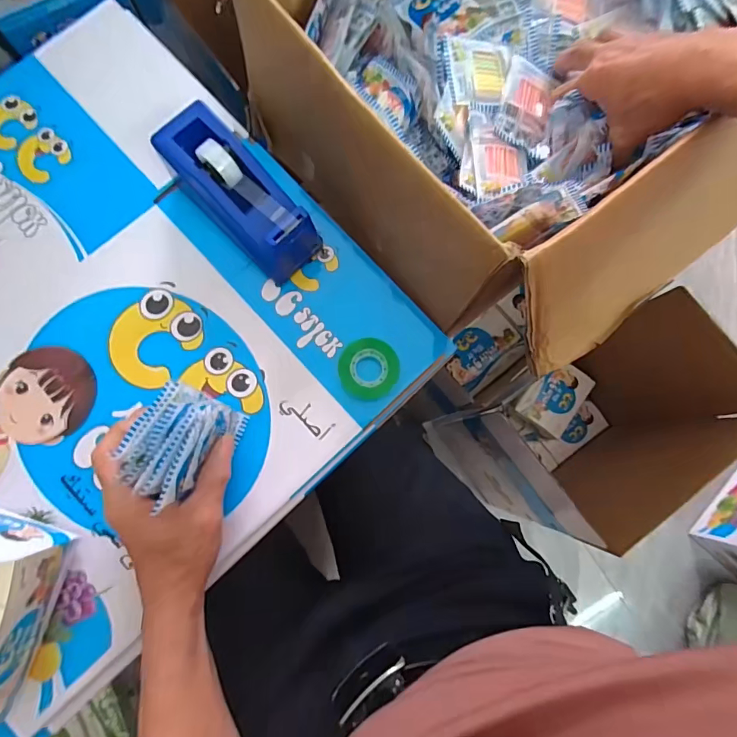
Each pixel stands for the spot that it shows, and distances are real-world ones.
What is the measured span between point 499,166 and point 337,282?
7.56 inches

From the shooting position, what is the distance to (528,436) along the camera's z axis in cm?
95.8

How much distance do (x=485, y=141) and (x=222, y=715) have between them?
0.534m

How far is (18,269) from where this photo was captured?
1.419ft

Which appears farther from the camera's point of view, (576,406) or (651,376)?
(576,406)

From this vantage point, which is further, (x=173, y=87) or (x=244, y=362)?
(x=173, y=87)

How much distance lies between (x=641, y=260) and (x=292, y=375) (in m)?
0.336

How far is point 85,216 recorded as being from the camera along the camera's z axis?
1.431 feet

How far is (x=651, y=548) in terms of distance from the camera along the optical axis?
1.002 metres

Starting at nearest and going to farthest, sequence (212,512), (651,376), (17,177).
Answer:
(212,512), (17,177), (651,376)

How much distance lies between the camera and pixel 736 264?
1.146 meters

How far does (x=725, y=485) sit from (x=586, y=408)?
388mm

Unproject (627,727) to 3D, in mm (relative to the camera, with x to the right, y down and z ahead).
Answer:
(115, 159, 199)

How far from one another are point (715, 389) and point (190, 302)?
715mm

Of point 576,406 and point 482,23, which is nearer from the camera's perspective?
point 482,23

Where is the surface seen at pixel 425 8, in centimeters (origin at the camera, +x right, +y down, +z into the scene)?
(6.1, -38.2, 48.0)

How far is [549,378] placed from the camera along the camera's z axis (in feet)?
2.964

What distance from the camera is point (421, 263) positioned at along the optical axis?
0.397 m

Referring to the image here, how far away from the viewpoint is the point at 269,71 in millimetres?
414

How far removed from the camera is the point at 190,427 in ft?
1.040

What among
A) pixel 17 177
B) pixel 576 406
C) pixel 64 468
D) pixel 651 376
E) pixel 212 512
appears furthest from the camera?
pixel 576 406

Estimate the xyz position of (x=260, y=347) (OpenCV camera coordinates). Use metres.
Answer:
(-0.101, -0.019, 0.421)

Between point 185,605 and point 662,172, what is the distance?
1.586 feet
